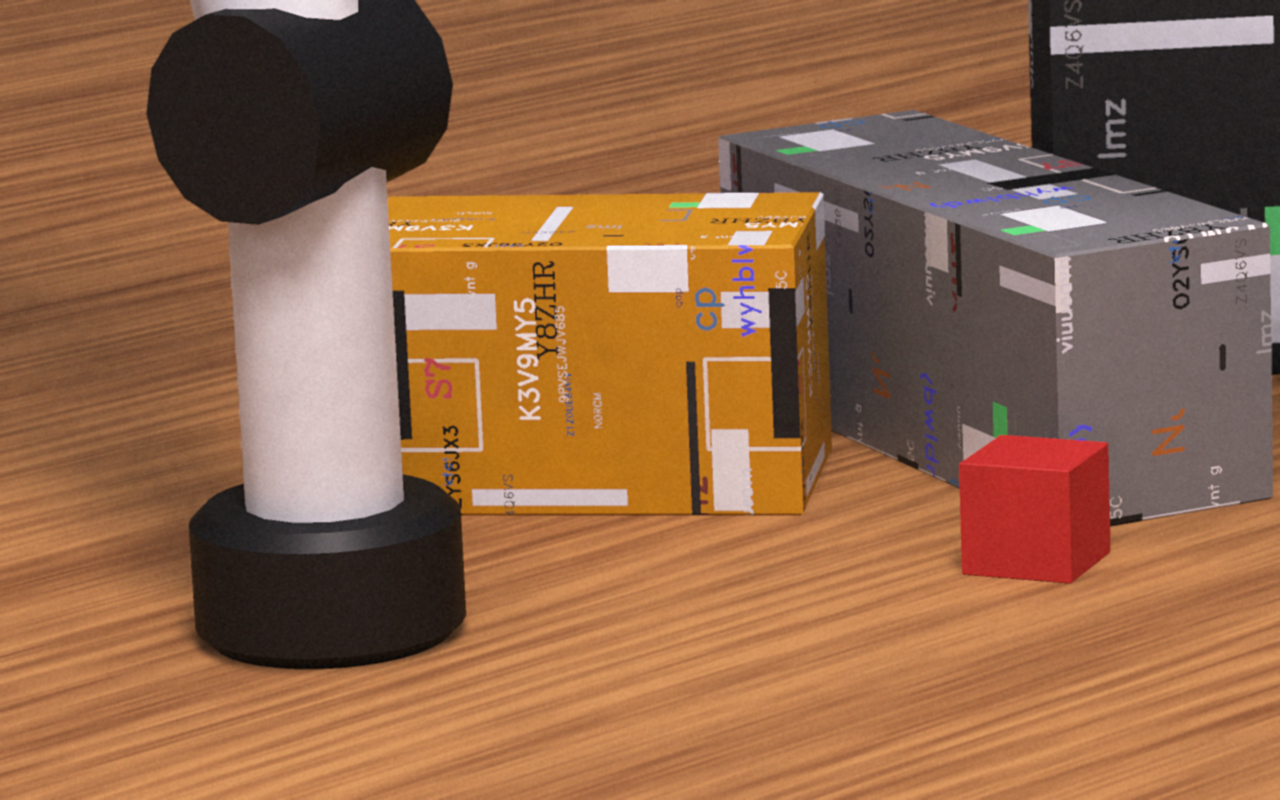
the box at x=613, y=351 camera depth: 1.4 m
the cube at x=1035, y=508 z-depth: 1.3 m
